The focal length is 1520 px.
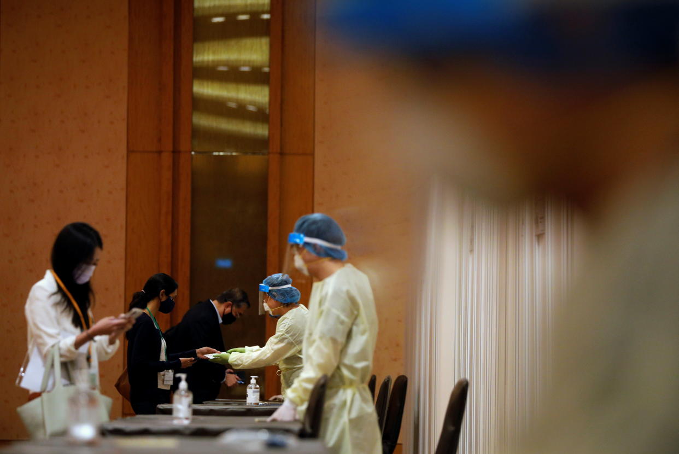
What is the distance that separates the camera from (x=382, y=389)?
24.3 ft

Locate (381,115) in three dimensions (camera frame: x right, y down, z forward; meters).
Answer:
(0.11, -0.29, 3.92)

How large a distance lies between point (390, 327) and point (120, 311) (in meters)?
2.14

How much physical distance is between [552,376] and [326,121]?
9.87m

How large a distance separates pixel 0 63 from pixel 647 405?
10.7 metres

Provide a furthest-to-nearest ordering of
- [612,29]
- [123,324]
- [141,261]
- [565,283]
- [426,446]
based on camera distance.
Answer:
[141,261] > [426,446] > [123,324] > [565,283] > [612,29]

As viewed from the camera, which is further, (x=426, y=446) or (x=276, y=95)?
(x=276, y=95)

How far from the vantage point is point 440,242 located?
718 cm

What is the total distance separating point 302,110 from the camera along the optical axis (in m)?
12.0

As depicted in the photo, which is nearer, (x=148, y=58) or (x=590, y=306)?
(x=590, y=306)

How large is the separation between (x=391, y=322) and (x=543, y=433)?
9.15 m

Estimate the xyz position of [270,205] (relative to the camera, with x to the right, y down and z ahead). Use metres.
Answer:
(-0.54, -0.16, 11.91)

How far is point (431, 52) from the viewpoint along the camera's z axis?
2557mm

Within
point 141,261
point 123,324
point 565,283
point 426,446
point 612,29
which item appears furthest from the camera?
point 141,261

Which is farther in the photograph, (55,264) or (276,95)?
(276,95)

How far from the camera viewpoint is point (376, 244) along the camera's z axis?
10.0m

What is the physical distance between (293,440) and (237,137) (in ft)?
28.4

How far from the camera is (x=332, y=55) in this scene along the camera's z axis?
3.16 metres

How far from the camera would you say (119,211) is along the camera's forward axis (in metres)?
12.0

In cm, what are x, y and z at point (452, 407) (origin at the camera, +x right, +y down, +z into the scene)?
(36, 57, 479)

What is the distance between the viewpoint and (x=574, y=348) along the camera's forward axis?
197 cm

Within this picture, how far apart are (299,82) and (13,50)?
7.47ft

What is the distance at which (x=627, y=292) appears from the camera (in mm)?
1863
